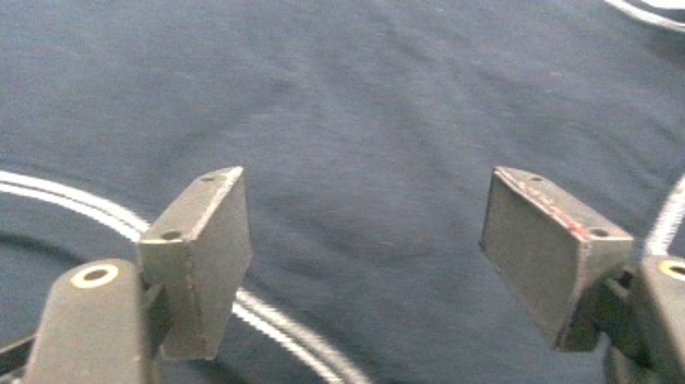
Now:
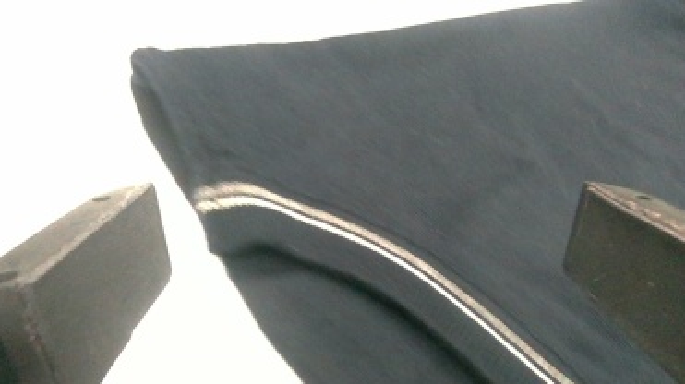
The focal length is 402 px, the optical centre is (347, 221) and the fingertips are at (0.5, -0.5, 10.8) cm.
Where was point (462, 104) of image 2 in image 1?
[228, 32]
